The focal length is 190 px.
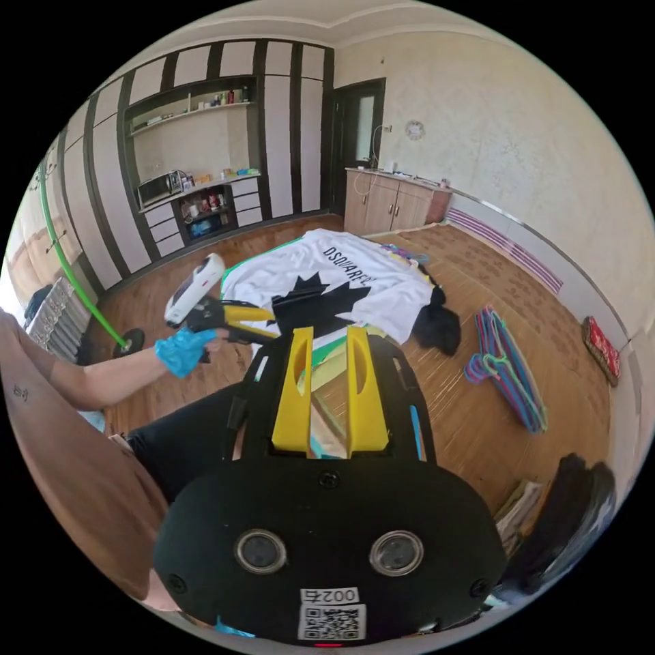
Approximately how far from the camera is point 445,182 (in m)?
1.58

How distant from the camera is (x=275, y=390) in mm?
76

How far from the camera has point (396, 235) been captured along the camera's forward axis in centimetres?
137.7

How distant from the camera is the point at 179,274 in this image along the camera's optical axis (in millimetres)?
2147

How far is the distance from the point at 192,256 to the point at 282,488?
11.480 ft

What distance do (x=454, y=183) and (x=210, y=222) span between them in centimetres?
366.5

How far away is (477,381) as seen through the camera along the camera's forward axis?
1.789 ft

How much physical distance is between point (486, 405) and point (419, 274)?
1.942 ft

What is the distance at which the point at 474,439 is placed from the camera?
425mm

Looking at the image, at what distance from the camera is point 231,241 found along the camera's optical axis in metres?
2.72

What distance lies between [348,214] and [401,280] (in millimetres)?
2429

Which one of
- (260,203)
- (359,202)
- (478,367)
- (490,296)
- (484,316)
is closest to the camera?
(478,367)

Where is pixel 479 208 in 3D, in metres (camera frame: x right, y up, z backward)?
(1.674, 1.350, -1.474)

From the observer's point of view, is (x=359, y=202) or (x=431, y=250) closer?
(x=431, y=250)

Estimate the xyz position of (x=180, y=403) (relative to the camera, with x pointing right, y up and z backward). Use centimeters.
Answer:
(-105.1, -51.8, -103.5)

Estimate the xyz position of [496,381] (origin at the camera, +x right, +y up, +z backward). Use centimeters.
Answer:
(62.3, -19.5, -53.7)

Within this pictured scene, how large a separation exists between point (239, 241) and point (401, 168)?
2683 mm

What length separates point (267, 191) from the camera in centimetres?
268.8

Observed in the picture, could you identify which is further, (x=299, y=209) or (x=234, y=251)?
(x=299, y=209)

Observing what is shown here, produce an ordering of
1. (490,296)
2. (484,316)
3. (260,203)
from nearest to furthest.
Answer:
(484,316)
(490,296)
(260,203)

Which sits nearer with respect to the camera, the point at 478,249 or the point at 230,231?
the point at 478,249

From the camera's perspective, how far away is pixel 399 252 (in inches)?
38.18

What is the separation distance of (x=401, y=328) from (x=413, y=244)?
3.259 ft
